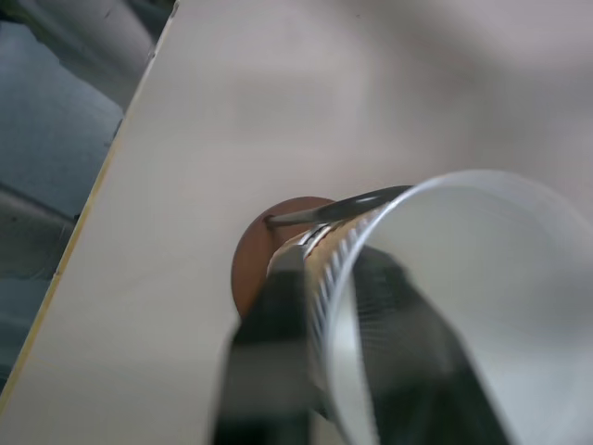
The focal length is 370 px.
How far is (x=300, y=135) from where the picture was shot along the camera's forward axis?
25.5cm

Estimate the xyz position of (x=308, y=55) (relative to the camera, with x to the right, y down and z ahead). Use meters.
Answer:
(0.012, -0.120, 0.262)

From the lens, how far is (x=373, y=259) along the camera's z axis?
0.07 meters

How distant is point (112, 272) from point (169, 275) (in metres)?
0.03

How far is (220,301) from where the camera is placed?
0.23m

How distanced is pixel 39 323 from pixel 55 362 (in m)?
0.03

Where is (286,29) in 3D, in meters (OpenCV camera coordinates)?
(-0.004, -0.138, 0.259)

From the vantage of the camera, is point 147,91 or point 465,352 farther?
point 147,91

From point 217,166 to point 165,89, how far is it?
6.0cm

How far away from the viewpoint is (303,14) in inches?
10.35

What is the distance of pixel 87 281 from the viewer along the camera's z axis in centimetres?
21.9

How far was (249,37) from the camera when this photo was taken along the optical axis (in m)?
0.25

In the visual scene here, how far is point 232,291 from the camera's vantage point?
0.769 feet

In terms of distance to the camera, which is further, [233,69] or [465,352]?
[233,69]

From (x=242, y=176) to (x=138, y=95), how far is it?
0.273 feet

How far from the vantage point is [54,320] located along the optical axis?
0.700ft

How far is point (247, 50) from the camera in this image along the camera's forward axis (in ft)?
0.82

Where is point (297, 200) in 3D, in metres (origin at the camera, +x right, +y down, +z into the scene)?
(0.004, -0.015, 0.249)

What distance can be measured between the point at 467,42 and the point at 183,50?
8.82 inches

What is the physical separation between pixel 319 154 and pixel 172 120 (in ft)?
0.33
